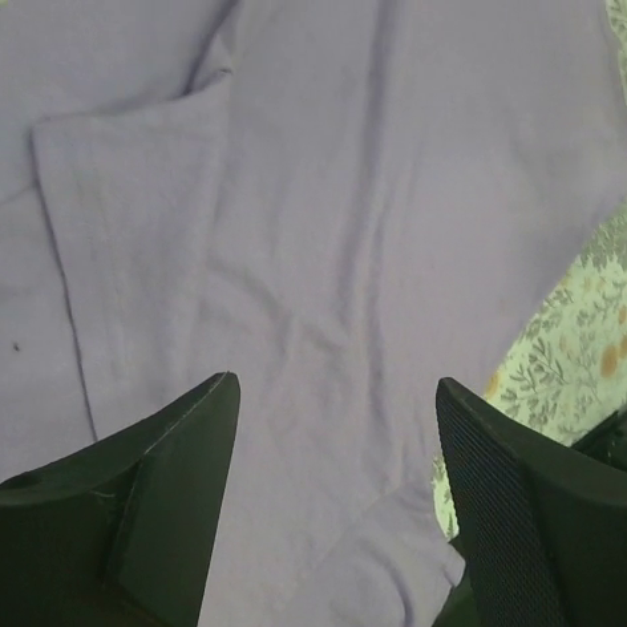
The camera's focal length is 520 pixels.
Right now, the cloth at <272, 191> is 16 cm from the gripper tips.
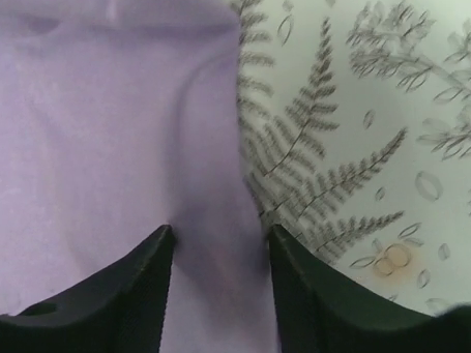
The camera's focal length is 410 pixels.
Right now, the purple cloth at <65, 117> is 8 cm from the gripper tips.
